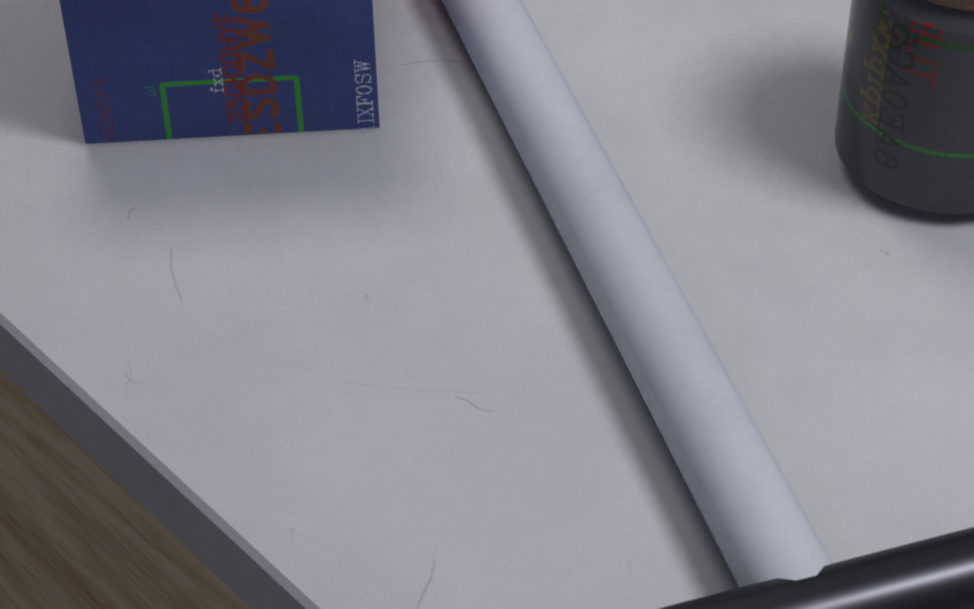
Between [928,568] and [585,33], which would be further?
[585,33]

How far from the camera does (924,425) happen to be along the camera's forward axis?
63.1 cm

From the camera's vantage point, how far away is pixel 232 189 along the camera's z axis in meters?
0.71

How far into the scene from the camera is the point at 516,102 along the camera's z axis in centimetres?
70.8

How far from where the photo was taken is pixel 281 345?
658 millimetres

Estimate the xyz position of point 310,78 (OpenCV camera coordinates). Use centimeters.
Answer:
(-5.8, -7.5, 71.6)

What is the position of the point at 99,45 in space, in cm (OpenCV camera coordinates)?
(-12.6, -8.4, 70.1)

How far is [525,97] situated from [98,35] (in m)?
0.14

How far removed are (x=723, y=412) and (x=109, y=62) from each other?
0.24 m

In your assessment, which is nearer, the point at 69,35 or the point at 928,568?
the point at 928,568

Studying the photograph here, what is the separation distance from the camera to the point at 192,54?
0.71 m

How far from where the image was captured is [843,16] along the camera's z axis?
2.547ft

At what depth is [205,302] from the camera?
2.205 feet

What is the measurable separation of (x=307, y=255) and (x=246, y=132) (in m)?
0.07

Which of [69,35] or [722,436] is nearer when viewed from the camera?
[722,436]

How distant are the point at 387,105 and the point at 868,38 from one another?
0.17m

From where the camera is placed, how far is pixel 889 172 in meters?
0.69

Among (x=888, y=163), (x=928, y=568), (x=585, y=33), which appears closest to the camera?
(x=928, y=568)

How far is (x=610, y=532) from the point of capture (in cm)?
60.3

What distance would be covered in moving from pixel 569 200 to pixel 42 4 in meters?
0.23

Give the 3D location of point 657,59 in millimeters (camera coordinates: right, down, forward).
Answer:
(60, -86, 759)

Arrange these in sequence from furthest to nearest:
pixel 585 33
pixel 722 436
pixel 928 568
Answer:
pixel 585 33 → pixel 722 436 → pixel 928 568

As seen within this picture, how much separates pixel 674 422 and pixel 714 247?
99 millimetres
